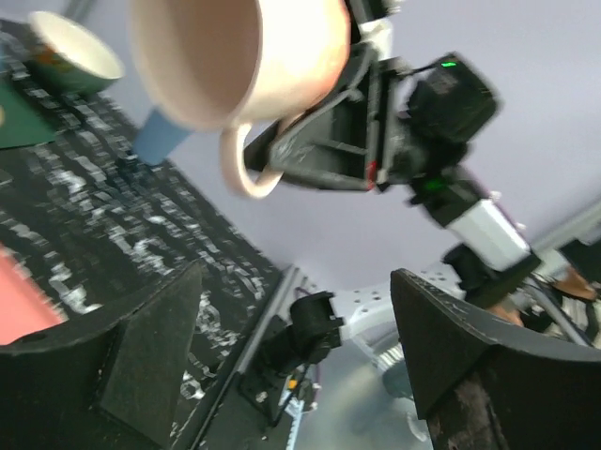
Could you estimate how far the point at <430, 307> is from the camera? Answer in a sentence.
Its depth is about 10.6 cm.
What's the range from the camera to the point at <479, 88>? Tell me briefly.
Depth: 28.5 cm.
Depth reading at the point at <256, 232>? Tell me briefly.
84.4 cm from the camera.
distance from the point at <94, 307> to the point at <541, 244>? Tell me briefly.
~81.2 cm
